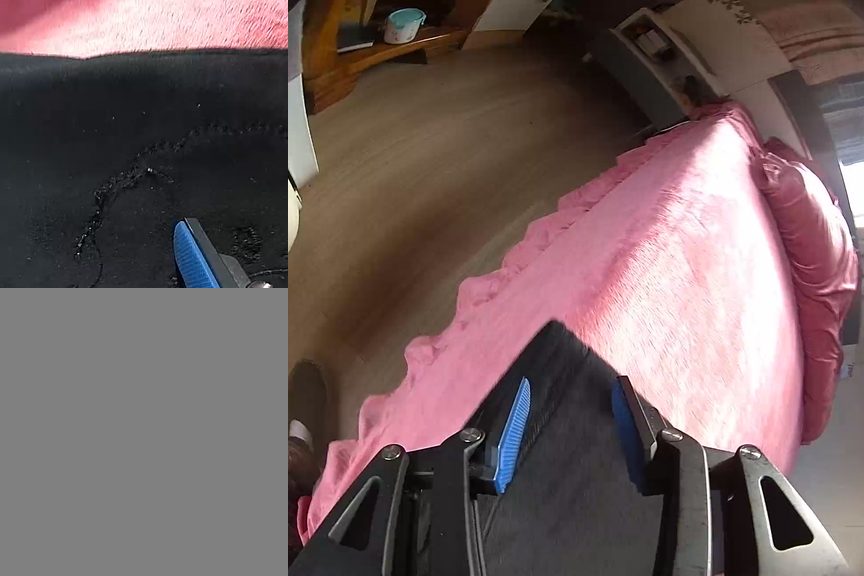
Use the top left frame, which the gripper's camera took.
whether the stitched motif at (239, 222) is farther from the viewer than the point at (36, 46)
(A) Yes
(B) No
B
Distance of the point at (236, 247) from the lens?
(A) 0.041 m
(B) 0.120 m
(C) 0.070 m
B
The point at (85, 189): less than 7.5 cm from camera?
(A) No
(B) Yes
A
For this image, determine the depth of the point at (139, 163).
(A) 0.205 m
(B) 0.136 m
B
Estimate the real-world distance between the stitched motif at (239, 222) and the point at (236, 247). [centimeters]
1.0 cm
